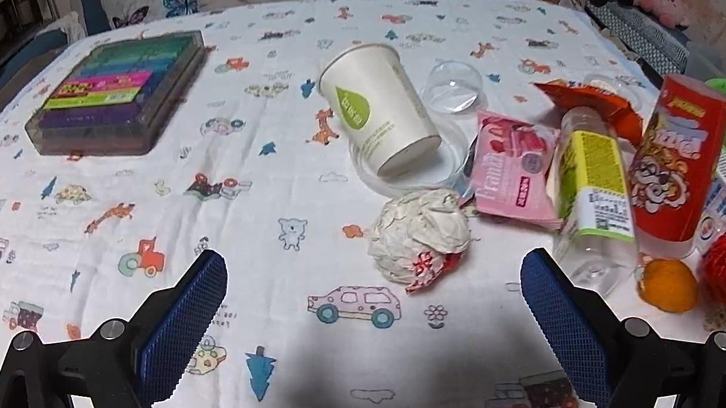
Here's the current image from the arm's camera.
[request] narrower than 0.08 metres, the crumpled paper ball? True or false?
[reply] true
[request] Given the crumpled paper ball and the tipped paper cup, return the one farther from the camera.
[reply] The tipped paper cup is deeper.
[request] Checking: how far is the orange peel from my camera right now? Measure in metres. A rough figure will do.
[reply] I'd estimate 0.17 metres.
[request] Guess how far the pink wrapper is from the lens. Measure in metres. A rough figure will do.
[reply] Its depth is about 0.24 metres.
